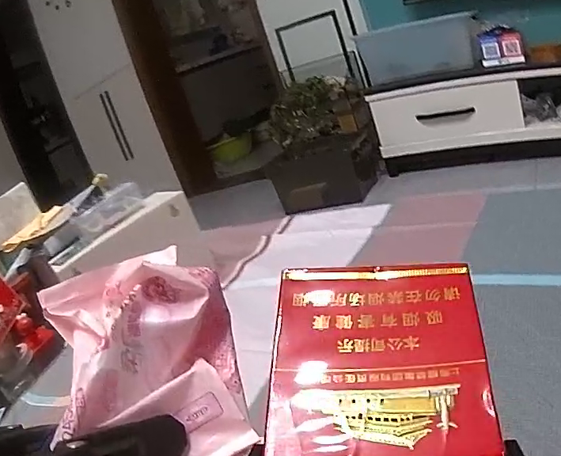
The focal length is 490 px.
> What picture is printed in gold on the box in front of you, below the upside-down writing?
A building
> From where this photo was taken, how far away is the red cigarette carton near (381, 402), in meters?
Approximately 0.11 m.
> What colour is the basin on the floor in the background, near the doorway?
The basin is yellow-green.
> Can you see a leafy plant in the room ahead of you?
Yes, in the background
